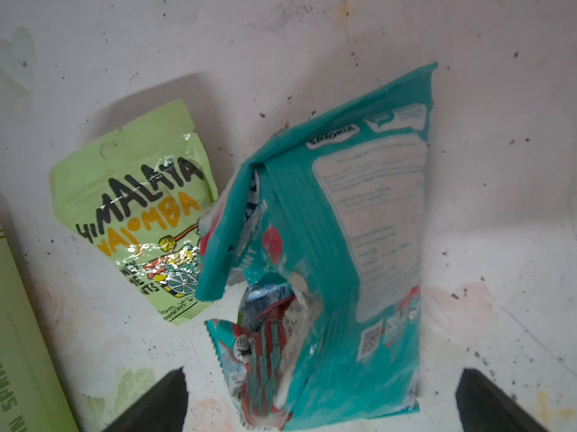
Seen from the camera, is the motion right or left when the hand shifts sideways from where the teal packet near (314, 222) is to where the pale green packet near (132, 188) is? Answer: left
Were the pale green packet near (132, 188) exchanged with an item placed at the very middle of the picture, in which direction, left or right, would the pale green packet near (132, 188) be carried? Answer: right
